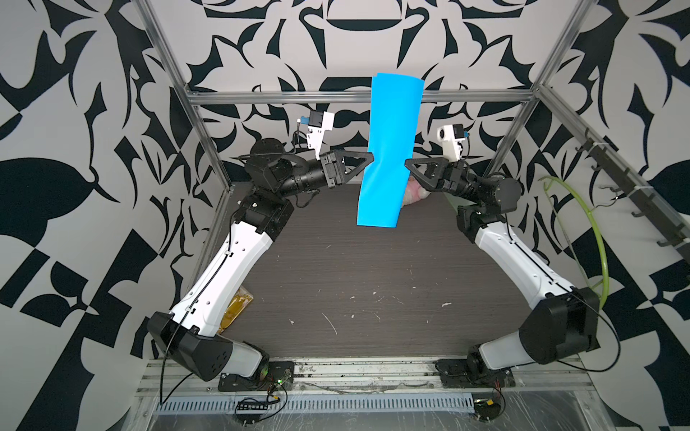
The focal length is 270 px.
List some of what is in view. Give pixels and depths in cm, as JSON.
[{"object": "white slotted cable duct", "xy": [185, 407], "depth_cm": 70.8}]
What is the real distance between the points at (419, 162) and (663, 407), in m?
0.744
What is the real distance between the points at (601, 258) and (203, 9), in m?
1.214
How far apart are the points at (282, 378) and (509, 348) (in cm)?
56.5
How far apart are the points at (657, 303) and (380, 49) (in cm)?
93.2
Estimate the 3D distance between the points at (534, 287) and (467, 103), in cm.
74.4
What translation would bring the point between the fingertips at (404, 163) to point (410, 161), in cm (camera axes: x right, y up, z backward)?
1.1, 0.4, 0.2
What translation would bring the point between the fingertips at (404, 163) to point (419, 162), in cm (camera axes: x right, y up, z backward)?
3.0, 0.1, 0.1
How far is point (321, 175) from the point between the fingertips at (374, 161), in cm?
11.0
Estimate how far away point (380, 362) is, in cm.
78.8
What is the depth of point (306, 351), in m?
0.806
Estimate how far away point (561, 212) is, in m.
0.848
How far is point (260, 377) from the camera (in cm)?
66.2
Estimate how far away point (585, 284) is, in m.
0.707
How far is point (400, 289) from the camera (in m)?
0.919
